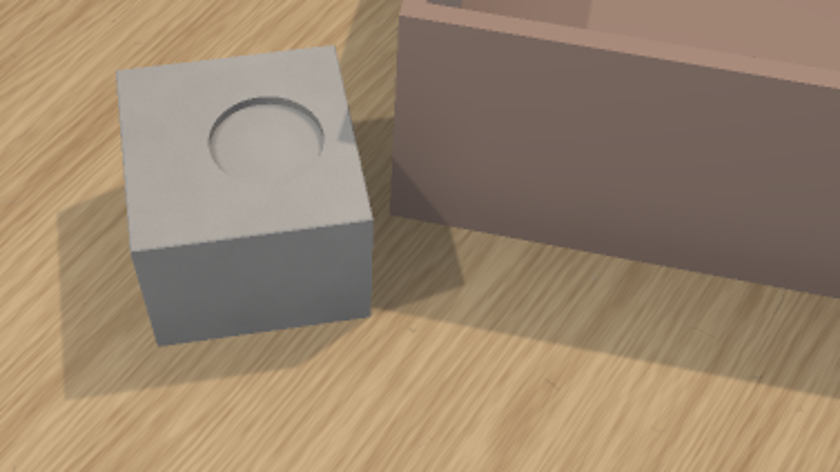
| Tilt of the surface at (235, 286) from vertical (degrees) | 0 |
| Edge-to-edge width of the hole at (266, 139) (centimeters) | 3.8 |
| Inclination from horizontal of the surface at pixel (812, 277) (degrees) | 90 |
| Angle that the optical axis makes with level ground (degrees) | 54 |
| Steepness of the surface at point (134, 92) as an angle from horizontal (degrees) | 0 |
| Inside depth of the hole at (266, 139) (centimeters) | 0.4 |
